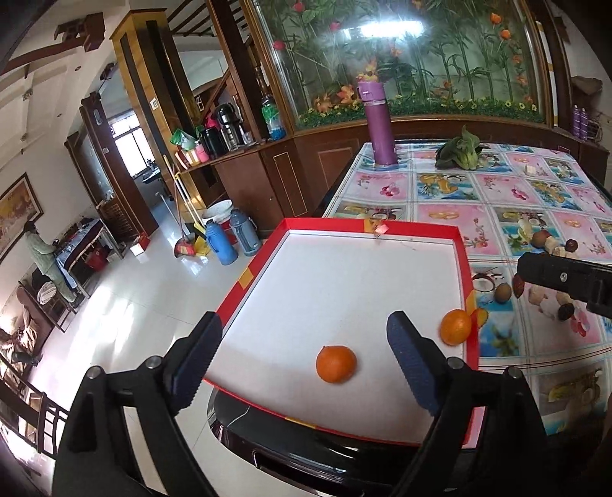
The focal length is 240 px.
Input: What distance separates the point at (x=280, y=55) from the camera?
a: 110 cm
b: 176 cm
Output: a
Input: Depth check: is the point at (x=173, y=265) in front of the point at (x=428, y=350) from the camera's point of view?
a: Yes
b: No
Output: b
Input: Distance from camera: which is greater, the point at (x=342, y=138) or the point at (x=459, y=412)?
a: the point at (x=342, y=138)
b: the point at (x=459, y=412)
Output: a
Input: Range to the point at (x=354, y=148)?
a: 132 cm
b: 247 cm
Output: a
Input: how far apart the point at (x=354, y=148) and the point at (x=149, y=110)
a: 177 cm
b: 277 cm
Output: a
